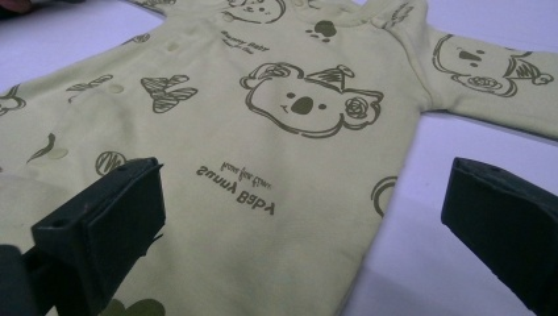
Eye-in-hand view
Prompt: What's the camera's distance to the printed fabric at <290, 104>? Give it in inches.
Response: 7.1in

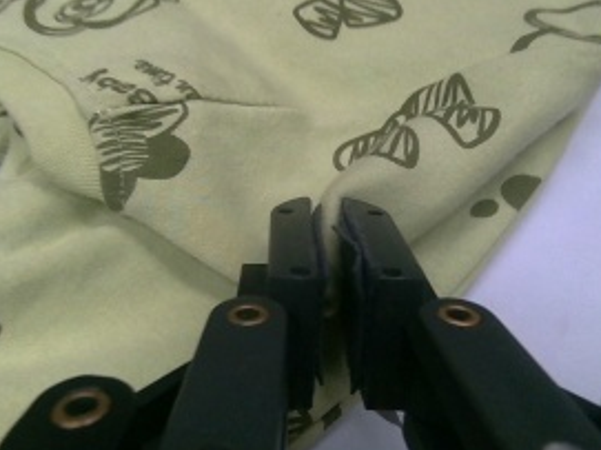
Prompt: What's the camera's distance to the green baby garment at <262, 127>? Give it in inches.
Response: 4.5in

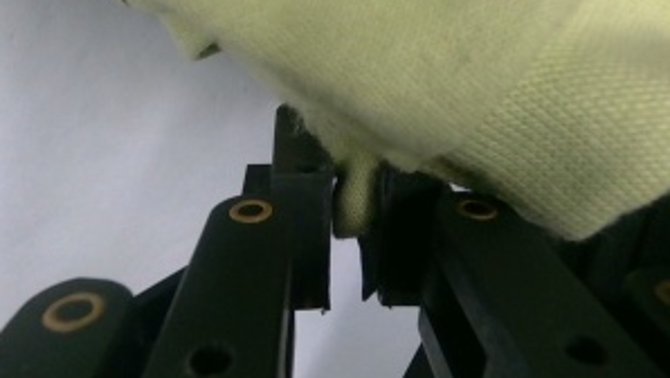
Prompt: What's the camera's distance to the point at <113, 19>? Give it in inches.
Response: 4.3in

